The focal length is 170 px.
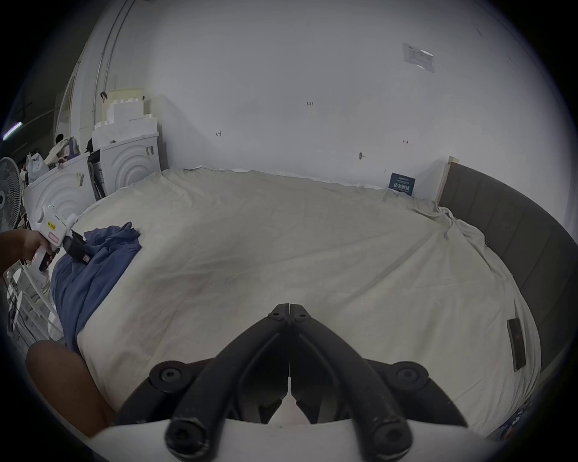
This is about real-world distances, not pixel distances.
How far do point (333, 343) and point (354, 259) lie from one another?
1.040ft

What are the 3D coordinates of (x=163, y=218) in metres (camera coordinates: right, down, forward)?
(-0.408, -0.042, 0.461)

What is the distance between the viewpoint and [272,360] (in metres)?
0.071

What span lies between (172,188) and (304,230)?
675 millimetres

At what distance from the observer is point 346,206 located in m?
0.590

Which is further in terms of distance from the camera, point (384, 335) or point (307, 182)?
point (307, 182)

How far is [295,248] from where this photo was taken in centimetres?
38.5

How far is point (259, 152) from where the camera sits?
1042 millimetres

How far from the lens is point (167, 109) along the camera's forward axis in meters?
0.980

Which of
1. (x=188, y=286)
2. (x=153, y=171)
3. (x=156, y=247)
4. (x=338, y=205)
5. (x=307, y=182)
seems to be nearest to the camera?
(x=188, y=286)

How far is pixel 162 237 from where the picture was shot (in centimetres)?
38.0

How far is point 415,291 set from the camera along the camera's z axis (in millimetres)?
277

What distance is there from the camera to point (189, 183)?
29.57 inches

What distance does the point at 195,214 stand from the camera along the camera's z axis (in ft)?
1.608

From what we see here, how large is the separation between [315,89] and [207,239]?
3.248 ft

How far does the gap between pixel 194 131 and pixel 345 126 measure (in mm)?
1101

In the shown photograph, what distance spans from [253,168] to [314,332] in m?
1.167

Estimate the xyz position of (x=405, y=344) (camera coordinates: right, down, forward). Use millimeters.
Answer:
(185, 180, 190)

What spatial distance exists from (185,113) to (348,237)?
1.470 meters

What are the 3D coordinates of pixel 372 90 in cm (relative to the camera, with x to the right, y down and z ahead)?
(48.1, -80.4, 68.6)

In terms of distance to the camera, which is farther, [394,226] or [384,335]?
[394,226]

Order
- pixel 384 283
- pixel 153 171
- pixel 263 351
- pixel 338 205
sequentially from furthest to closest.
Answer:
pixel 153 171
pixel 338 205
pixel 384 283
pixel 263 351
